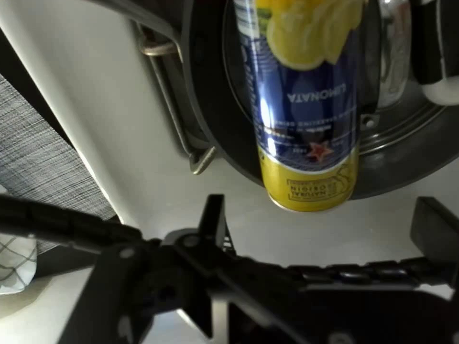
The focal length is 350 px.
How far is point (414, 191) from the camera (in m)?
0.309
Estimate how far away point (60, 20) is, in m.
0.214
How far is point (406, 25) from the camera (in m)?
0.168
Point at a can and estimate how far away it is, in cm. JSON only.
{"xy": [300, 38], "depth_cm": 13.6}
